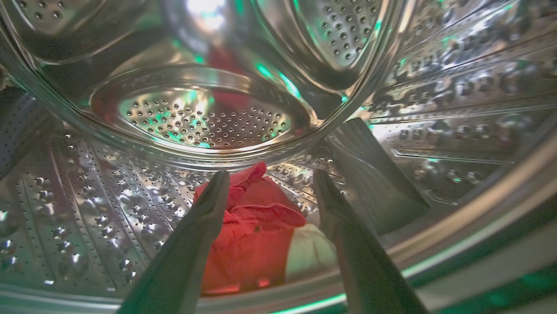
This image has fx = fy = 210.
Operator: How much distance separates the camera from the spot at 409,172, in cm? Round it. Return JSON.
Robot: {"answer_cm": 21}
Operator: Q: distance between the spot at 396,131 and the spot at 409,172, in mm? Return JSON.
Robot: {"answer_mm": 52}
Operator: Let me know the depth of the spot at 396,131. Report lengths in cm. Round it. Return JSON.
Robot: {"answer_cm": 24}
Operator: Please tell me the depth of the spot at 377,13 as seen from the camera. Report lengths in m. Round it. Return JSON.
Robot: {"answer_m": 0.24}
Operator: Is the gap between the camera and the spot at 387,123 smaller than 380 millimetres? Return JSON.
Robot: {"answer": true}
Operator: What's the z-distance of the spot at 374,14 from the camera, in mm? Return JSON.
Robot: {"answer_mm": 245}
